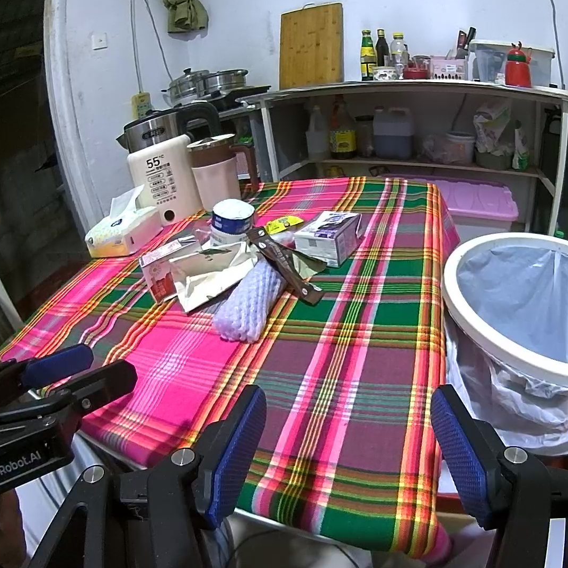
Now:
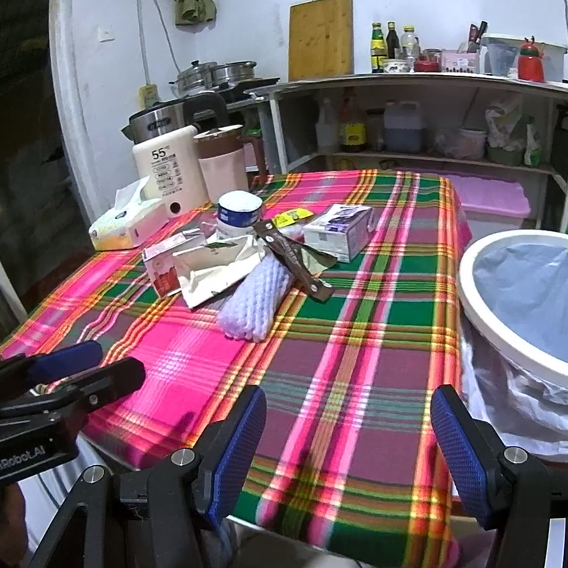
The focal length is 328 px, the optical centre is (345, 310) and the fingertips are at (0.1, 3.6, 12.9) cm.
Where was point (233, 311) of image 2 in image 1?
[228, 314]
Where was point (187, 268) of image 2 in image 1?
[183, 274]
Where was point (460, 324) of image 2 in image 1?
[445, 323]
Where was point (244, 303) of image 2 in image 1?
[238, 307]
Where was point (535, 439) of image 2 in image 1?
[521, 433]
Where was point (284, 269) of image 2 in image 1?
[276, 274]
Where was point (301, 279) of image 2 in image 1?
[292, 283]
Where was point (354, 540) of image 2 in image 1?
[345, 524]
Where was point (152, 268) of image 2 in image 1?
[149, 274]
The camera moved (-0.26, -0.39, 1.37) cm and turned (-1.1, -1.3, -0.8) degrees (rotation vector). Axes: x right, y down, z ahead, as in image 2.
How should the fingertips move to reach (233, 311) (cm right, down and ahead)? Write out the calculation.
In image 1: (228, 314)
Lens distortion: small
With the camera's turn undone = (228, 314) rotated by (1.1, 1.3, 0.8) degrees = (236, 306)
Parallax in y = 306 − 311 = -5 px, too small to triangulate
Depth ≈ 23.8 cm
Right of the camera ≈ -8.4 cm
Down from the camera ≈ 0.1 cm
Offset = (right, down, depth) − fingertips = (-8.4, 0.1, 23.8) − (0.1, 3.6, 12.9) = (-8.5, -3.5, 10.9) cm
If I closed now, would that point be between the fingertips? no
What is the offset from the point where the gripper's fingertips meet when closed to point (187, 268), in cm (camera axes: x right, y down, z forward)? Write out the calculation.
In image 1: (183, 274)
Lens distortion: too large to triangulate
Depth ≈ 30.2 cm
Right of the camera ≈ -15.9 cm
Down from the camera ≈ -4.2 cm
Offset = (right, down, depth) − fingertips = (-15.9, -4.2, 30.2) − (0.1, 3.6, 12.9) = (-16.0, -7.8, 17.3) cm
If I closed now, would that point be between the fingertips? no
